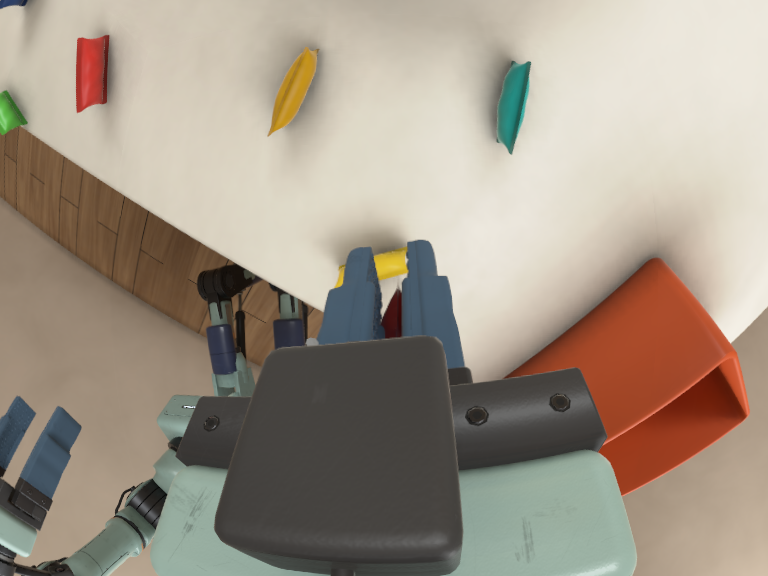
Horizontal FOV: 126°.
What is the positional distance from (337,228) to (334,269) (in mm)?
47

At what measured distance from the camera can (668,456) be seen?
0.36 meters

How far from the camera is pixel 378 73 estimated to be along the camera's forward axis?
0.24m

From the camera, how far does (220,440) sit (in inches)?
2.70

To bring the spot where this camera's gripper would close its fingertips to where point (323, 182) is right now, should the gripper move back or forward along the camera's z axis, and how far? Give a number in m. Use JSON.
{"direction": "forward", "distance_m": 0.139}

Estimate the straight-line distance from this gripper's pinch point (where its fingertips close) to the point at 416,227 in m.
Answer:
0.17

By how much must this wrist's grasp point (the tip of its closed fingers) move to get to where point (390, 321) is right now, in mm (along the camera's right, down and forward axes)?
(-2, 22, -18)

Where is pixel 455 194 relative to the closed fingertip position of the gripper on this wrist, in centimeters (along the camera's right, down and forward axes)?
(5.9, -7.5, 14.2)

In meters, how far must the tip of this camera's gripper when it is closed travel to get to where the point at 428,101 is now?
0.17

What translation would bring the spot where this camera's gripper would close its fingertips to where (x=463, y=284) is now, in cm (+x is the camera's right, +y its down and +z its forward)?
(7.9, 0.5, 20.0)

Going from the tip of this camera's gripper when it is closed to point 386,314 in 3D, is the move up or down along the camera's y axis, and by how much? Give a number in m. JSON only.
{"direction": "down", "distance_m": 0.019}

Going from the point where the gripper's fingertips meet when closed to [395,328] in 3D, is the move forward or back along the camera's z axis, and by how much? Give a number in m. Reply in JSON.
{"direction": "back", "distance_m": 0.025}

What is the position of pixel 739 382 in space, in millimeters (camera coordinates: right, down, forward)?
(376, 100, 222)

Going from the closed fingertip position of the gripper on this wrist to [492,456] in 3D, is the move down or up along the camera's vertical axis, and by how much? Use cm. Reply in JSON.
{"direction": "down", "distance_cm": 3.9}

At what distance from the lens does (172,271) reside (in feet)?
4.22

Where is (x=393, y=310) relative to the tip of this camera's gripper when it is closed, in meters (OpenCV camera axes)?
(-0.001, 0.018, -0.014)

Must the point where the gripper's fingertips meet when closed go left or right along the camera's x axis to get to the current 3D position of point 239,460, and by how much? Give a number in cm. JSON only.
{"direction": "left", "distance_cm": 2.4}

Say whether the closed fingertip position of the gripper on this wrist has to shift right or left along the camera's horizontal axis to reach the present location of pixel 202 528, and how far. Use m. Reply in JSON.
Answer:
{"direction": "left", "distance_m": 0.040}
